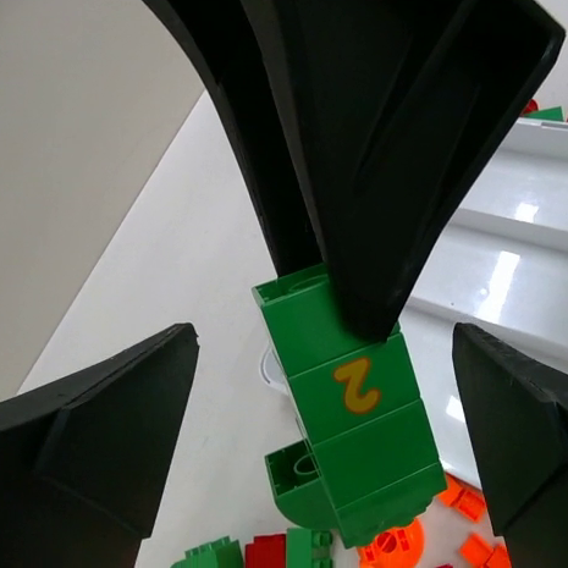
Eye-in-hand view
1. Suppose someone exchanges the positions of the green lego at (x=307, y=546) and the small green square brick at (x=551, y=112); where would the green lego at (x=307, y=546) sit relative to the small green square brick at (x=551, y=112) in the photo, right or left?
right
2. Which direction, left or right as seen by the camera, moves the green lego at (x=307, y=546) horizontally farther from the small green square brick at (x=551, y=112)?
left
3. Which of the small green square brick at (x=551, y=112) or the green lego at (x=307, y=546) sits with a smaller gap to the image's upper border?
the small green square brick
